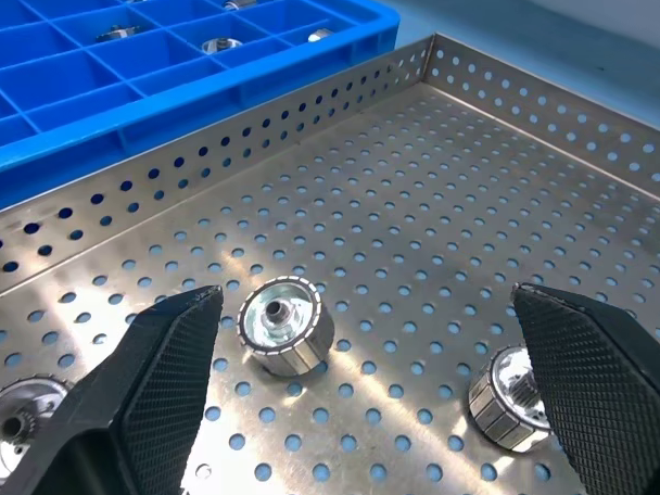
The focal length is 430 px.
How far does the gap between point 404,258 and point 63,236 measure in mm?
190

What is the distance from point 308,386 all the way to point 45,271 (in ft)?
0.507

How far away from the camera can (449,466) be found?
0.181 meters

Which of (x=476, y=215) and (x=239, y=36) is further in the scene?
(x=239, y=36)

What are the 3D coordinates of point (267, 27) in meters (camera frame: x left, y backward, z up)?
(0.061, -0.420, 0.216)

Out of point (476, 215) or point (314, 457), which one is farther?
point (476, 215)

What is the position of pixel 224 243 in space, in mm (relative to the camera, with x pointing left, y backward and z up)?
(62, -253, 2)

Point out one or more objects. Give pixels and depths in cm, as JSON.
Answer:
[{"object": "roller", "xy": [284, 326], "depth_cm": 18.4}]

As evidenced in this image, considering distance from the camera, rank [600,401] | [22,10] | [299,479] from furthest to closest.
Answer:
1. [22,10]
2. [299,479]
3. [600,401]

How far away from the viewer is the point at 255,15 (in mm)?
405

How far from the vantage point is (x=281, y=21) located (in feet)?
1.402

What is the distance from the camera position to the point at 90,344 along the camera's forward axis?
200 mm

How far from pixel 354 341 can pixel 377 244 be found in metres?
0.072

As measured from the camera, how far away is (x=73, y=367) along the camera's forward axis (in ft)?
0.630

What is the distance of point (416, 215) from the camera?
286mm

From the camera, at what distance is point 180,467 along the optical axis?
73 mm

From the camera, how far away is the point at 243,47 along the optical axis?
12.91 inches

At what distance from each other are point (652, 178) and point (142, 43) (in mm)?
403
